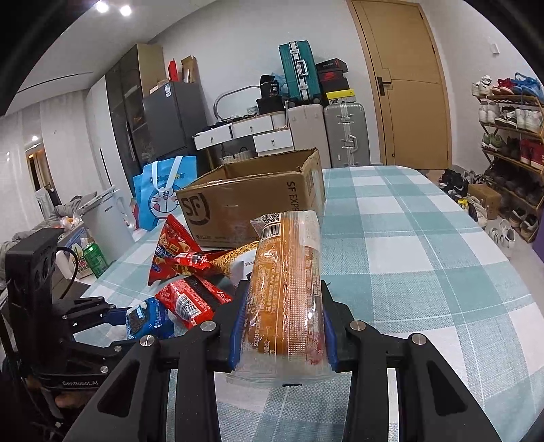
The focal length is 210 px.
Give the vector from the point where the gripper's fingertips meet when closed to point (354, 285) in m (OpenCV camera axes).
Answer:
(0.076, 0.017, 0.080)

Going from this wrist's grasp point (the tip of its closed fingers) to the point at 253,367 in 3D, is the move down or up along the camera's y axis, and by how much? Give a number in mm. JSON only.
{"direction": "down", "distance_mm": 22}

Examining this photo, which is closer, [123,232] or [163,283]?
[163,283]

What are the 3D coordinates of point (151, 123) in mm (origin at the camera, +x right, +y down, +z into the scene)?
(-1507, -1289, 1810)

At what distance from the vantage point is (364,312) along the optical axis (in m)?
0.176

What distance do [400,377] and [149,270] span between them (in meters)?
0.383

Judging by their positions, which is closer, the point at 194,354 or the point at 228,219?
the point at 194,354

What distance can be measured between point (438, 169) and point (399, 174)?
2372 mm

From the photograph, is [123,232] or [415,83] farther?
[415,83]

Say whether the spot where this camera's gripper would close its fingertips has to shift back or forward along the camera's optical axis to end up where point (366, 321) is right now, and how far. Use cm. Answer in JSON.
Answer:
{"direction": "forward", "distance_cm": 3.8}

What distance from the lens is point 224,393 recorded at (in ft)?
0.415

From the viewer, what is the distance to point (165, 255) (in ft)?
0.868

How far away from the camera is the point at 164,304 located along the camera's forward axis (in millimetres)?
188

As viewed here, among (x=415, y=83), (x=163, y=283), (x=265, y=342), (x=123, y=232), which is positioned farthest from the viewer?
(x=415, y=83)

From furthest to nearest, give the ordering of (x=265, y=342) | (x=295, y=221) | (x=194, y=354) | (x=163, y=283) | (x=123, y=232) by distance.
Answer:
(x=123, y=232) → (x=163, y=283) → (x=295, y=221) → (x=265, y=342) → (x=194, y=354)

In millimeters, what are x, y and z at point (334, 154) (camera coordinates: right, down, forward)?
(504, -779, 1872)

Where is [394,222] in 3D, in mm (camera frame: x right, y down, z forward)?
(181, -21, 302)

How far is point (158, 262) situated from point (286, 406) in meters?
0.247

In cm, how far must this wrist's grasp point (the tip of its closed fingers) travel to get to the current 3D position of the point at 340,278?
11.5

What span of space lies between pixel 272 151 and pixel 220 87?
119.5 centimetres

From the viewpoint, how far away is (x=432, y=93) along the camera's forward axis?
161.2 centimetres

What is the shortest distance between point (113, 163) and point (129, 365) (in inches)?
143.69

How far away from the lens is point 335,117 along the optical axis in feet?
5.545

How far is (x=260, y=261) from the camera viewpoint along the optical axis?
124 millimetres

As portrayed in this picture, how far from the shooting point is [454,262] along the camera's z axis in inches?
7.53

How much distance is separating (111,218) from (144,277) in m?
0.446

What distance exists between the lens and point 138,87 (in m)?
1.705
